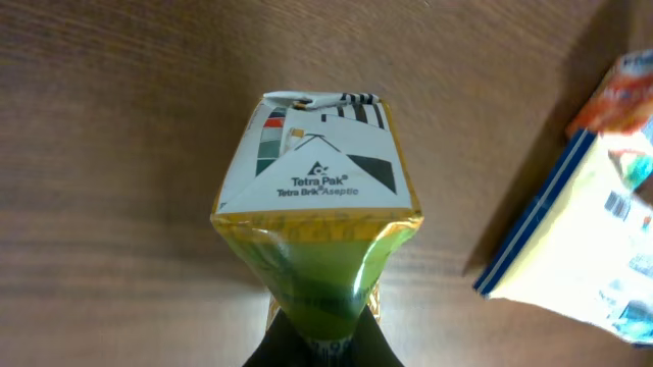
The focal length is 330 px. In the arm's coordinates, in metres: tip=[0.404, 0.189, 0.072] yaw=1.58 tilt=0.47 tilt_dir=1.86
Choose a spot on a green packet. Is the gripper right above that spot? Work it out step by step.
Green packet: at (316, 214)
Where the gripper would land: (252, 209)
Gap right in the image ≈ -0.013 m, ignoring height (the point only appears right of the landing spot because of the viewpoint)
Gap up in the image ≈ 0.039 m
Image right, in the arm's axes = (cos(yaw), sin(yaw)) = (cos(1.58), sin(1.58)) = (-0.009, 1.000)
Image up, in the arm's axes = (-sin(yaw), cos(yaw)) = (-1.000, -0.009)
Move = gap right * image right + gap up * image up = -0.013 * (-0.009, 1.000) + 0.039 * (-1.000, -0.009) = (-0.039, -0.013) m
Goal = tip + move = (0.404, 0.189) + (-0.039, -0.013) = (0.365, 0.176) m
Length of the move = sqrt((-0.039)^2 + (-0.013)^2) = 0.041 m
Lined up (within 0.02 m)? 0.041 >= 0.02, so no
